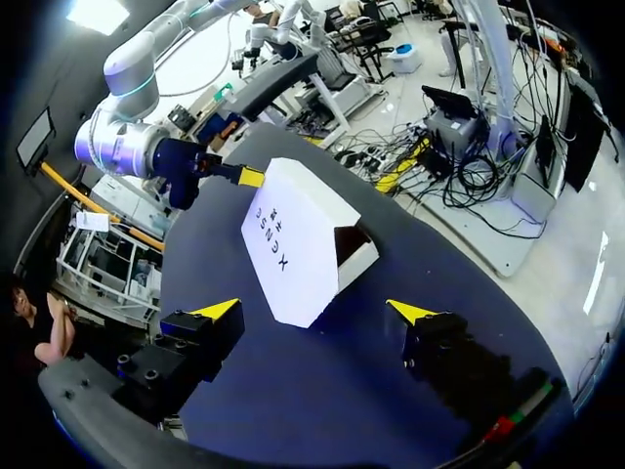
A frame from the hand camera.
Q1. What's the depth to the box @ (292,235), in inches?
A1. roughly 8.9 in

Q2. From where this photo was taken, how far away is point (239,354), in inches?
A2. roughly 10.9 in

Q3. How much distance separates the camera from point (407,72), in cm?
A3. roughly 165.0 cm

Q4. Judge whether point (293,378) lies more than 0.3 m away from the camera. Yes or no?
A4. no

